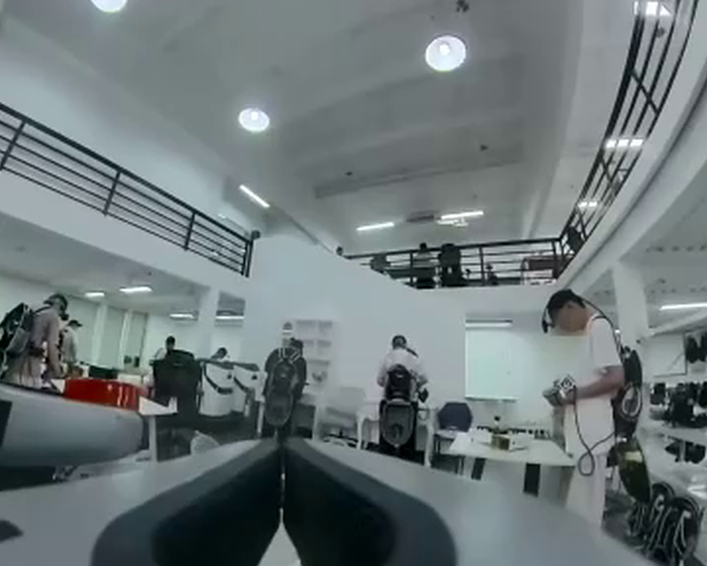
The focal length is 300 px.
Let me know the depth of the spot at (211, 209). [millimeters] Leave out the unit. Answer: 5165
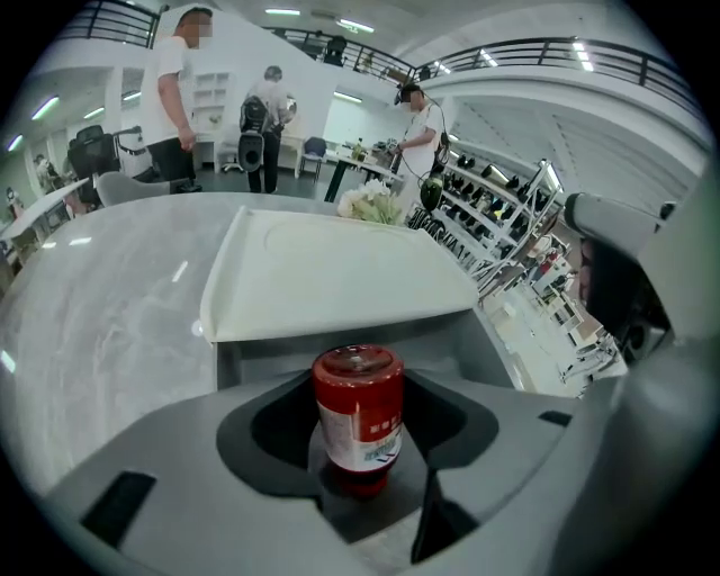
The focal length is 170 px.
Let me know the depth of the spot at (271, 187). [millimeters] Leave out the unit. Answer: 2046
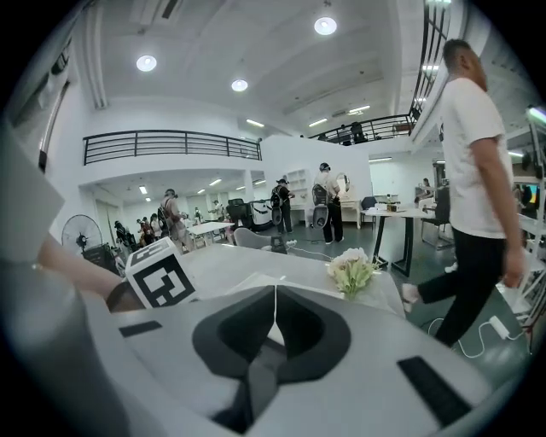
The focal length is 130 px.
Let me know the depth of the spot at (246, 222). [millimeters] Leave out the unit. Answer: 3136
